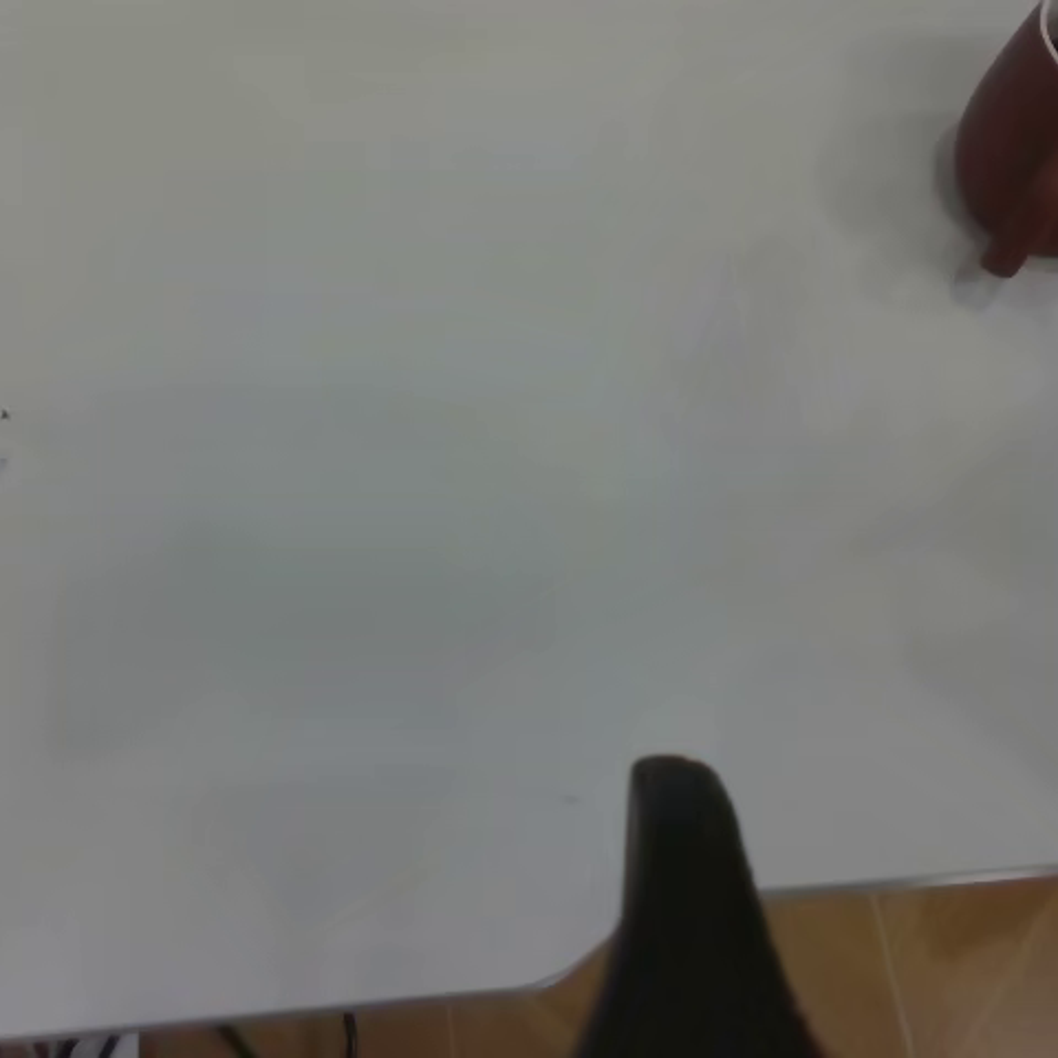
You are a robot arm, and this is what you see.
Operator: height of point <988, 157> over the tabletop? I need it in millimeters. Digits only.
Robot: 40
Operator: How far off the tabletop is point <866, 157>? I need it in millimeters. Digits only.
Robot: 0
